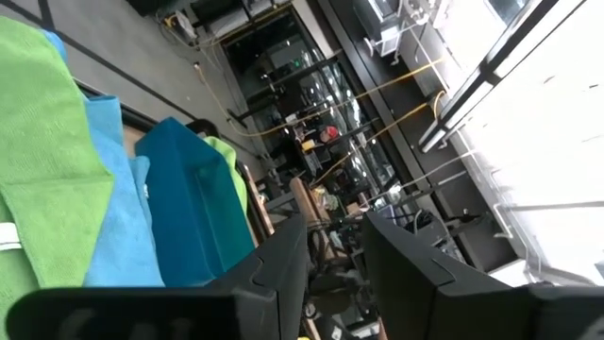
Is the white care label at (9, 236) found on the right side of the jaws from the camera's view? no
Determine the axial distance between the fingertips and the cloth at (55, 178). 163mm
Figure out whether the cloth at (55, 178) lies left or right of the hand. left
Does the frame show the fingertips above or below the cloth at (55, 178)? below
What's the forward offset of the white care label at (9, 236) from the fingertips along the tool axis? 104mm
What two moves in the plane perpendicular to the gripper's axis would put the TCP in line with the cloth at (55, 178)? 241mm to the left, then 44mm down
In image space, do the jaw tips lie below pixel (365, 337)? no
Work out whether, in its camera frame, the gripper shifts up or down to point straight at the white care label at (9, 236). down
